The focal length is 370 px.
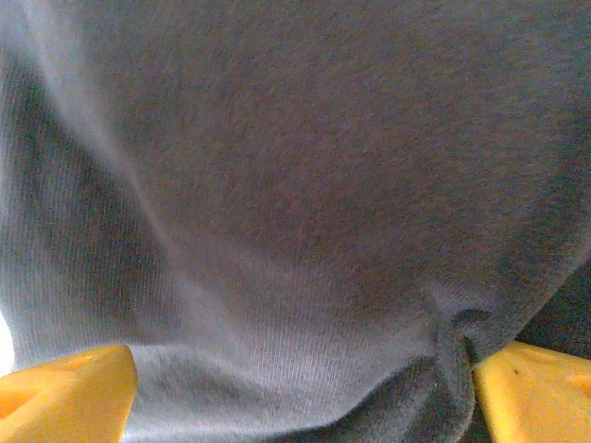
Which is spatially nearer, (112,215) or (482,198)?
(482,198)

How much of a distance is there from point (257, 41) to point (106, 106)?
4.4 cm

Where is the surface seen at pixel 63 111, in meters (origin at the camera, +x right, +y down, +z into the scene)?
(-0.066, -0.031, 0.105)

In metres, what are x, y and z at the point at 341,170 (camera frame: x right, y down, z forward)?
(0.011, -0.012, 0.086)

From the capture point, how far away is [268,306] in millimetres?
94

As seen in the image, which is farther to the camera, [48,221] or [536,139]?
[48,221]

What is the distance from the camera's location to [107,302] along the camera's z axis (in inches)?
4.34

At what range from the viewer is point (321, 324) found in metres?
0.091

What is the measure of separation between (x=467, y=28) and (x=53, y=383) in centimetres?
11.0

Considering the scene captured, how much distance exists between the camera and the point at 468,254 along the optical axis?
0.084 metres

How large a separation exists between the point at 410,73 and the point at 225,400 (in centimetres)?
10.0

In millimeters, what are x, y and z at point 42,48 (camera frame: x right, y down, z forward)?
(-70, -48, 102)

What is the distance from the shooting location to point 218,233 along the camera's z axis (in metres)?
0.094

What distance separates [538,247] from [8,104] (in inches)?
5.64

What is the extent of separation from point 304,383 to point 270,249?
3.6 cm

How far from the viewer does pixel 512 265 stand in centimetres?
8.2

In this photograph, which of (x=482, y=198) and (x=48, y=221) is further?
(x=48, y=221)

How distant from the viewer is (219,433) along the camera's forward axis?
11.0 cm

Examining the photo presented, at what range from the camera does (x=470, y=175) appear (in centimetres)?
8.2

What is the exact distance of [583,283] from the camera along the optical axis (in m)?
0.081
